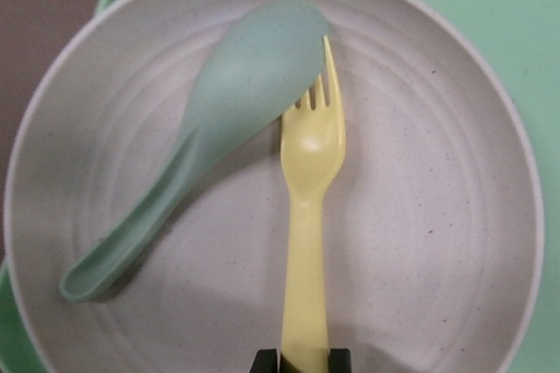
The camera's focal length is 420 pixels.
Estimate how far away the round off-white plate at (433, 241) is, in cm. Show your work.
Physical size ≈ 20.1 cm
Edge pixels: (6, 199), (538, 180)
Size in the image = √((538 − 6)² + (199 − 180)²) = 532 px
Distance = focal length × physical size / size in the image = 420 × 20.1 / 532 = 15.9 cm
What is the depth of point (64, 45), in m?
0.187
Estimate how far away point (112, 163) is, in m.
0.176
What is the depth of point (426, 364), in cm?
17.5
